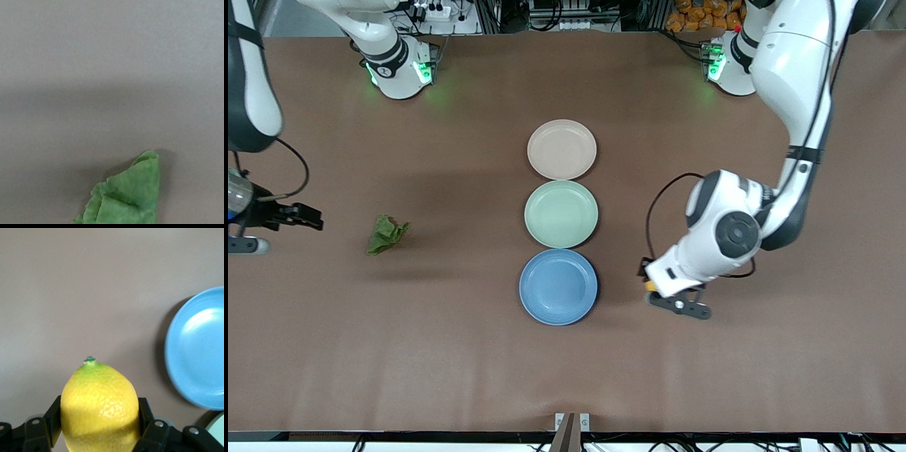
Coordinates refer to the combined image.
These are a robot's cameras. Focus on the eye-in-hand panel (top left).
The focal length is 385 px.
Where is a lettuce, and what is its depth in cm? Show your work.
Pixel: (125, 212)
Opposite edges: (90, 200), (158, 203)
Apparent size = sqrt((158 - 90)^2 + (203 - 200)^2) = 68 px
Physical size ≈ 7.4 cm
Depth = focal length * physical size / apparent size = 385 * 7.4 / 68 = 41.9 cm
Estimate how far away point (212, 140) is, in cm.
40.3
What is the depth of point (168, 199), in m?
0.417
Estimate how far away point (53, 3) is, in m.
0.382
